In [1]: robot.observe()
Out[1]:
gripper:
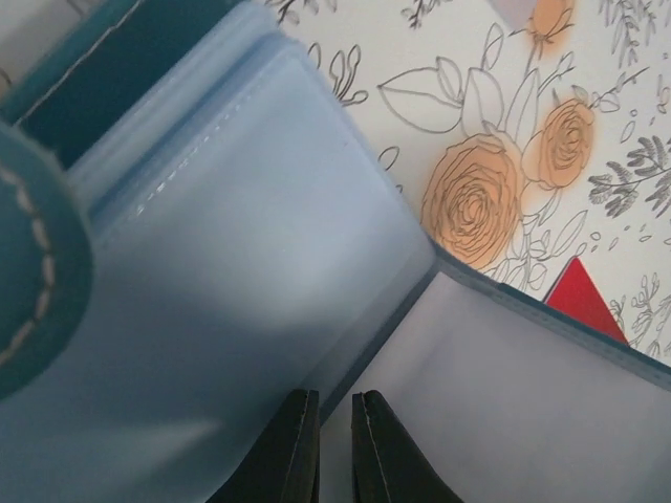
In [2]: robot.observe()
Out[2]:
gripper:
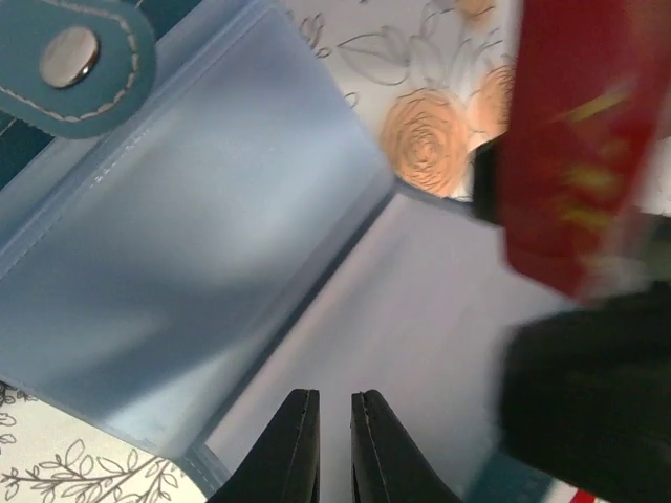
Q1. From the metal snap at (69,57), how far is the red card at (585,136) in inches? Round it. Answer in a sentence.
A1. The distance of the metal snap at (69,57) from the red card at (585,136) is about 3 in.

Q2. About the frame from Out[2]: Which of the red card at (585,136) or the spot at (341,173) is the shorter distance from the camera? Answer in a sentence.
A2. Comparing how far the red card at (585,136) and the spot at (341,173) are from the camera, the nearer is the red card at (585,136).

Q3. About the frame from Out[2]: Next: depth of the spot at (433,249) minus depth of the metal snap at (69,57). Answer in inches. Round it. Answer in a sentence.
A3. Depth-wise, the spot at (433,249) exceeds the metal snap at (69,57) by 2 in.

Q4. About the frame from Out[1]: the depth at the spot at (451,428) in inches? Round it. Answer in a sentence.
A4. Measured from the camera, the spot at (451,428) is 3 in away.

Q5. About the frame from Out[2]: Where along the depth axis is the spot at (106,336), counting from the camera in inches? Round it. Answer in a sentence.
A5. From where the picture was taken, the spot at (106,336) is about 3 in away.

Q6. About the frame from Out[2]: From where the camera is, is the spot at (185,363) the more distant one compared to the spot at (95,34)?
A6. yes

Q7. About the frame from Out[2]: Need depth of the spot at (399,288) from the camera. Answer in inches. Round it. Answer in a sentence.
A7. The range from the camera to the spot at (399,288) is 5 in.

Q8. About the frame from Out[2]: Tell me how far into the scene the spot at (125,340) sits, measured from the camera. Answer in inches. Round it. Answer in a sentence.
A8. The camera sees the spot at (125,340) at a depth of 4 in.

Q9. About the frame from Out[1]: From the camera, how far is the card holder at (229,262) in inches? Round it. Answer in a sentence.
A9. Seen from the camera, the card holder at (229,262) lies at a depth of 3 in.

